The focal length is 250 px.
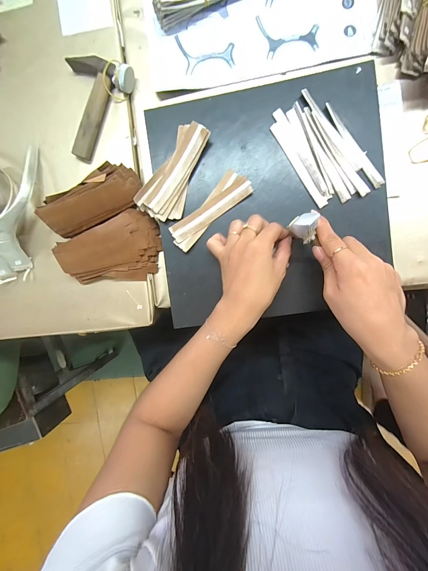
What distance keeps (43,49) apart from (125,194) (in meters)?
0.253

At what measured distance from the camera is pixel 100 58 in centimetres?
34.2

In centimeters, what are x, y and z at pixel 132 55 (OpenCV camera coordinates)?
(-11.6, -32.9, 36.2)

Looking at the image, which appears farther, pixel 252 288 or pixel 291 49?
pixel 291 49

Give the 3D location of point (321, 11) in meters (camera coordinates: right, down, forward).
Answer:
(0.142, -0.360, 0.333)

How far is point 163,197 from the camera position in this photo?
339 mm

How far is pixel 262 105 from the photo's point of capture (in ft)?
1.083

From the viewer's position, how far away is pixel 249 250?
0.917ft

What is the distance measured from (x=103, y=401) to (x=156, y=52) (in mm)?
1299

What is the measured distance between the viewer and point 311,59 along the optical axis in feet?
1.113

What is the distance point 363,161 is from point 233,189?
0.168m

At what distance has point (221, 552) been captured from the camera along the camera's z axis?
0.505ft

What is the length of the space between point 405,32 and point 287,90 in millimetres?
149

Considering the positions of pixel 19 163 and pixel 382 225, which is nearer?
pixel 382 225

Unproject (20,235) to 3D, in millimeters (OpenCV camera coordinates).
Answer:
(-291, -75, 381)

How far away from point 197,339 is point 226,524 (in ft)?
0.566

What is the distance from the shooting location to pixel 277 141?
332mm

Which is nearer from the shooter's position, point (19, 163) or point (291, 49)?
point (291, 49)

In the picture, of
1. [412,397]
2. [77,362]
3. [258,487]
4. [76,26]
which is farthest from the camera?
[77,362]

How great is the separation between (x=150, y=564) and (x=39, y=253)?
39.2cm

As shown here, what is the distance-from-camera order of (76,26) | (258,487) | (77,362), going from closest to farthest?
(258,487) < (76,26) < (77,362)

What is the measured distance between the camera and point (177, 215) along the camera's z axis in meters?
0.346

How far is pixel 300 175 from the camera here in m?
0.332
